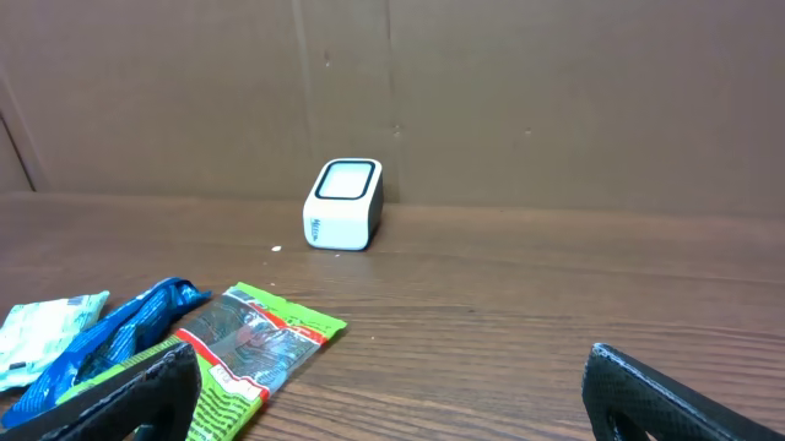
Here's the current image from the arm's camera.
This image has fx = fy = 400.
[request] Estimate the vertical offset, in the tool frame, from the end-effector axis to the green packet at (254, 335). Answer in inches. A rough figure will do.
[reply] down: 7
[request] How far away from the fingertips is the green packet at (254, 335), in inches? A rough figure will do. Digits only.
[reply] 12
